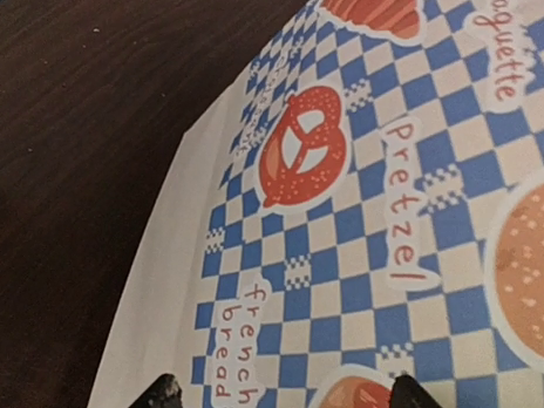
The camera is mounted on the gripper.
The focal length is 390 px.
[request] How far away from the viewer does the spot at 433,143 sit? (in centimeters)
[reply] 11.6
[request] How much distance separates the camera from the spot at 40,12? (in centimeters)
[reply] 40.2
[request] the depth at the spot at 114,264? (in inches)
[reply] 11.8
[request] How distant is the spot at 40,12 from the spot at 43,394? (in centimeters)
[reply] 43.5
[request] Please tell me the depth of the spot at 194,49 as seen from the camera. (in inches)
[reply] 17.3
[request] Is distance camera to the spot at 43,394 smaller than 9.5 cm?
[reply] no
